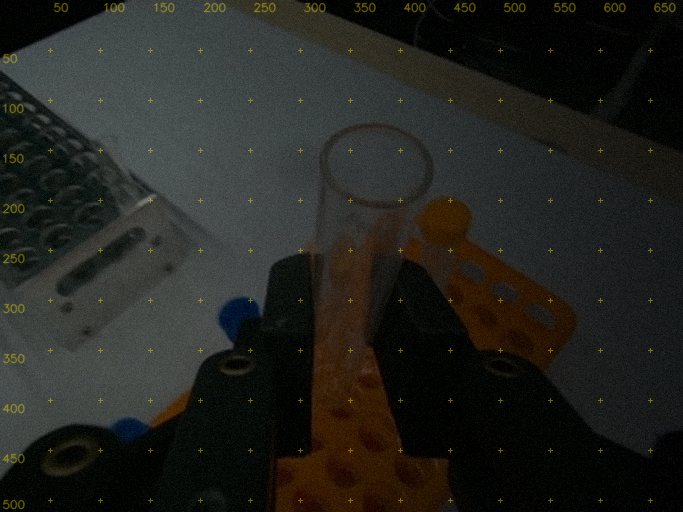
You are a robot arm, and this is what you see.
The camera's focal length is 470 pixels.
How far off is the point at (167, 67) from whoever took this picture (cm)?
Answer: 50.5 centimeters.
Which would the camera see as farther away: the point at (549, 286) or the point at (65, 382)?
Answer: The point at (549, 286).
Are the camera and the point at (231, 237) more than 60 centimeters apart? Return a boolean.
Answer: False
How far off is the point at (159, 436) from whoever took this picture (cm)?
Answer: 6.3 centimeters.
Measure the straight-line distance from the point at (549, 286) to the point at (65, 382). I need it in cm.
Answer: 33.4 centimeters.
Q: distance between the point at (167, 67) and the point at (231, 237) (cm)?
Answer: 26.9 centimeters.
